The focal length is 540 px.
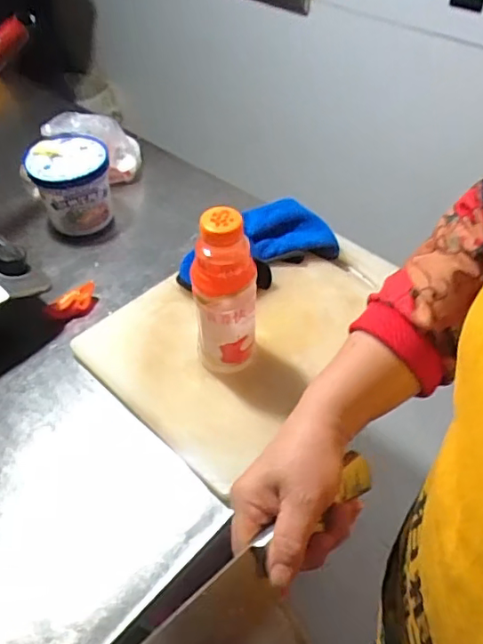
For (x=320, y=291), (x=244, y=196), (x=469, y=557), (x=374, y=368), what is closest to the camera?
(x=469, y=557)

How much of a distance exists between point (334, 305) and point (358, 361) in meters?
0.309

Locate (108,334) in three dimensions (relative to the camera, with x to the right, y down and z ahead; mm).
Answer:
(-162, 16, 657)

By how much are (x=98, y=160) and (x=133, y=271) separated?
0.171 metres

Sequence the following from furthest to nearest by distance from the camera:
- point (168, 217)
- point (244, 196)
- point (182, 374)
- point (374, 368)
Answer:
point (244, 196) > point (168, 217) > point (182, 374) > point (374, 368)

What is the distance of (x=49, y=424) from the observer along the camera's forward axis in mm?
605

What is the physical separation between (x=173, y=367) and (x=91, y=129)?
444mm

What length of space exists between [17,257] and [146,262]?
18.0 cm

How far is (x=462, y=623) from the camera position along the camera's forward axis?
0.256 m

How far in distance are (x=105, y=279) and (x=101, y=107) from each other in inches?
74.09

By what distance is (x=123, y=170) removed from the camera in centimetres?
91.1

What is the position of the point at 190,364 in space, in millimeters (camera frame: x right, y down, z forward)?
(-59, 49, 628)

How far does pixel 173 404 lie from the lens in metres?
0.593

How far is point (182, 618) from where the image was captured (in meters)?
0.331

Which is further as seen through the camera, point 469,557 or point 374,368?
point 374,368

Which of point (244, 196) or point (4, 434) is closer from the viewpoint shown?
point (4, 434)

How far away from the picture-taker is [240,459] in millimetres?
545

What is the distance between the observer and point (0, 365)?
66.8 cm

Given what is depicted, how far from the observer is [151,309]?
683 millimetres

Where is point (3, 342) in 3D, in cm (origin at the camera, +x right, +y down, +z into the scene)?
(-30.1, 2.5, 67.6)

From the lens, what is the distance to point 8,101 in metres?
1.155

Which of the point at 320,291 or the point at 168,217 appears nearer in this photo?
the point at 320,291

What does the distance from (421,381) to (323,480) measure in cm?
11.0
